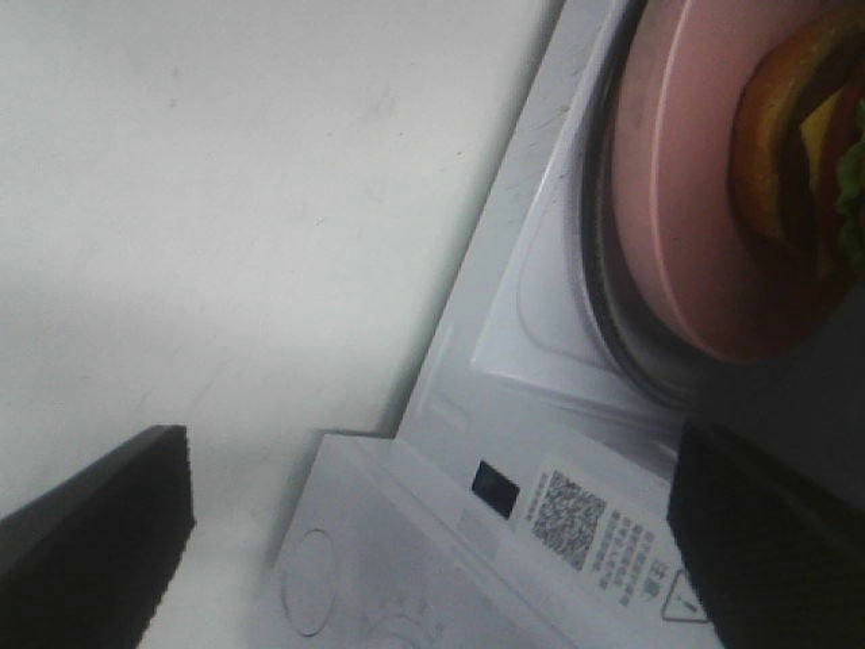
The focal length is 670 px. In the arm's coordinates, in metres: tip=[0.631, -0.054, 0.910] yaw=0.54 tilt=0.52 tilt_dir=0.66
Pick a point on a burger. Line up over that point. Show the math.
Burger: pixel (804, 148)
Spot straight below the gripper: (211, 269)
Gap right in the picture ≈ 0.234 m
Gap up in the picture ≈ 0.042 m
Picture right, in the arm's axes = (cos(yaw), sin(yaw)) = (cos(0.54), sin(0.54)) = (0.858, 0.514)
Picture up, in the arm's axes = (-sin(yaw), cos(yaw)) = (-0.514, 0.858)
Move = gap right × picture right + gap up × picture up = 0.234 × (0.858, 0.514) + 0.042 × (-0.514, 0.858) = (0.179, 0.156) m
Goal = tip + move = (0.631, -0.054) + (0.179, 0.156) = (0.810, 0.102) m
Distance to move = √(0.179² + 0.156²) = 0.237 m
Lined up before moving (within 0.02 m)? 0.237 ≥ 0.02, so no
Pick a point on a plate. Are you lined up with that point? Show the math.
Plate: pixel (677, 204)
Spot straight below the gripper: (211, 269)
Gap right in the picture ≈ 0.193 m
Gap up in the picture ≈ 0.016 m
Picture right, in the arm's axes = (cos(yaw), sin(yaw)) = (cos(0.54), sin(0.54)) = (0.858, 0.514)
Picture up, in the arm's axes = (-sin(yaw), cos(yaw)) = (-0.514, 0.858)
Move = gap right × picture right + gap up × picture up = 0.193 × (0.858, 0.514) + 0.016 × (-0.514, 0.858) = (0.157, 0.113) m
Goal = tip + move = (0.631, -0.054) + (0.157, 0.113) = (0.788, 0.059) m
Distance to move = √(0.157² + 0.113²) = 0.193 m
Lined up (within 0.02 m)? 0.193 ≥ 0.02, so no
